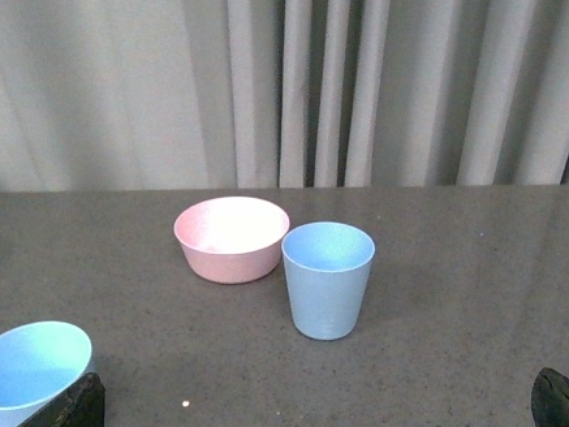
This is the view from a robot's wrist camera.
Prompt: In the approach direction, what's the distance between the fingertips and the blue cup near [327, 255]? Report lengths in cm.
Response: 33.9 cm

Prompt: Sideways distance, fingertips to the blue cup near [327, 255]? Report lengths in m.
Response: 0.039 m to the right

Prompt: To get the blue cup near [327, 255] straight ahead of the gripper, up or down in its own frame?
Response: down

